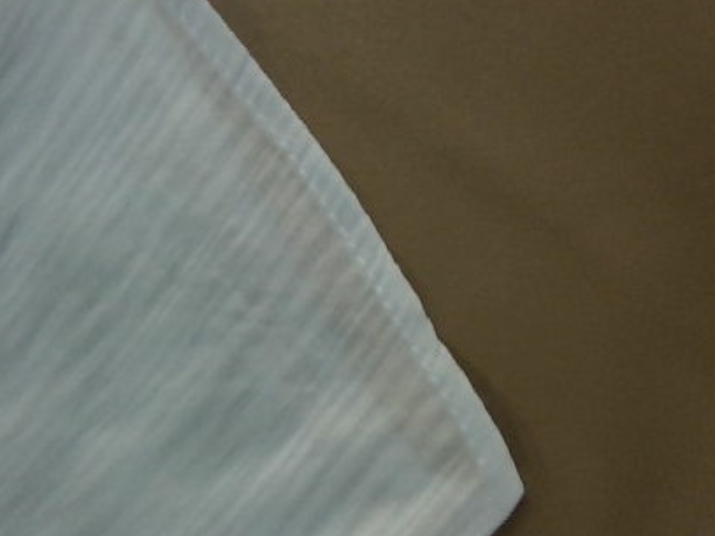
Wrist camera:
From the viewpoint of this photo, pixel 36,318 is 17 cm away.
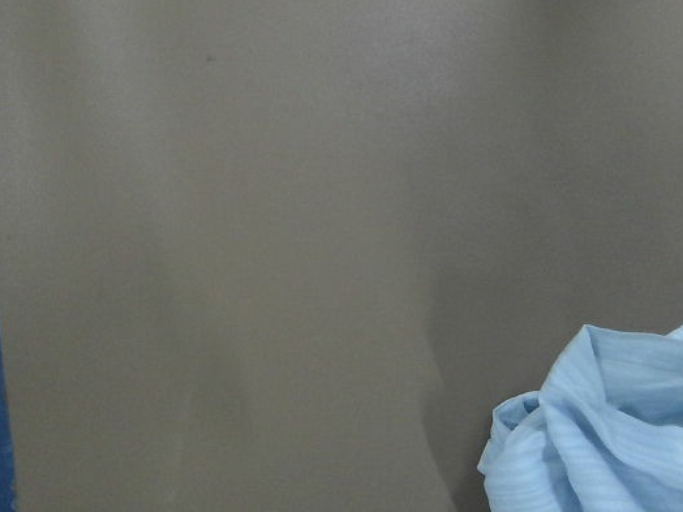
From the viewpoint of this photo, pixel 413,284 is 29 cm away.
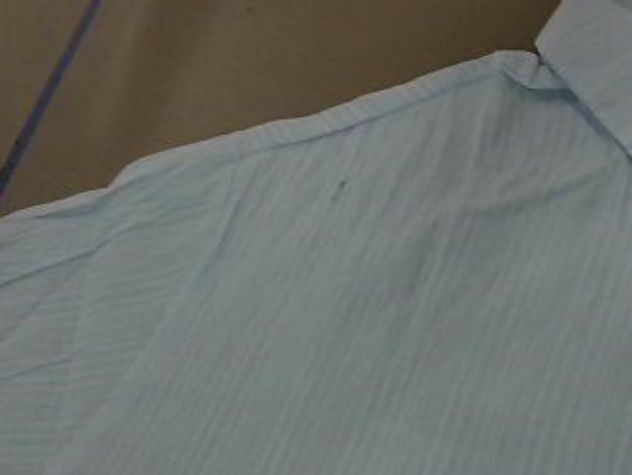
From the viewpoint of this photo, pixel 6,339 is 46 cm away.
